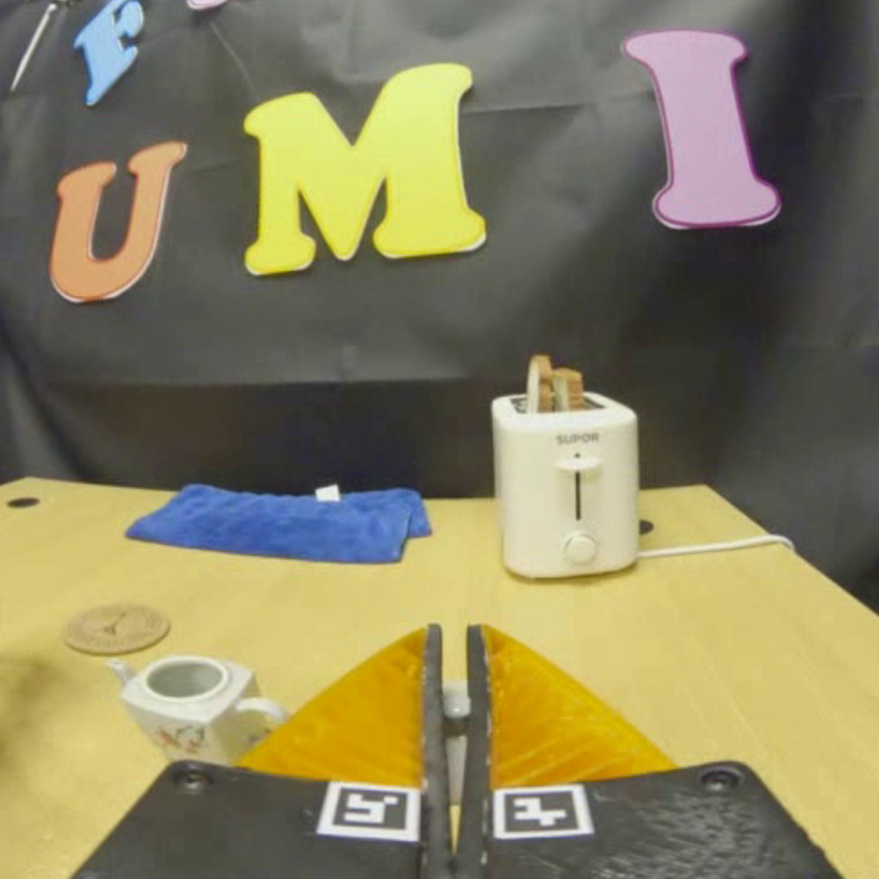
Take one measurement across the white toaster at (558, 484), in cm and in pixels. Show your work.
Physical span ≈ 12.6 cm
Opposite edges: (496, 487), (638, 481)
Span in the image = √((638 − 496)² + (487 − 481)²) = 142 px
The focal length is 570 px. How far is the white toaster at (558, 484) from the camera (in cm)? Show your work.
Distance from the camera = focal length × physical span ÷ span in the image = 570 × 12.6 ÷ 142 = 50.6 cm
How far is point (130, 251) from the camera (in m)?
0.841
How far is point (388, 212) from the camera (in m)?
0.740
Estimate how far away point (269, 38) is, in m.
0.779
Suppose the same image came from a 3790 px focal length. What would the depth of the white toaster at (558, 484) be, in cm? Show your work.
Distance from the camera = focal length × physical span ÷ span in the image = 3790 × 12.6 ÷ 142 = 336.3 cm
